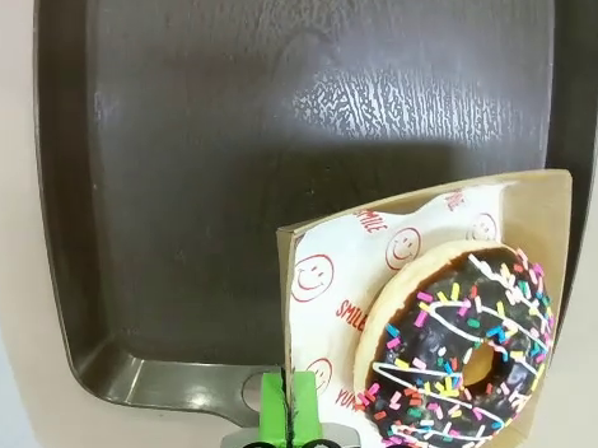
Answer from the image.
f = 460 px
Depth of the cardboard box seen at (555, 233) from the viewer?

18.0 centimetres

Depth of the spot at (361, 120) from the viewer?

22.6 centimetres

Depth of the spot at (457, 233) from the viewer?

17.4 centimetres

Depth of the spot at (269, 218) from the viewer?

24.0 centimetres

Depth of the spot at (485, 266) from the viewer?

16.4 centimetres

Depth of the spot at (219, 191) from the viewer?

23.5 centimetres

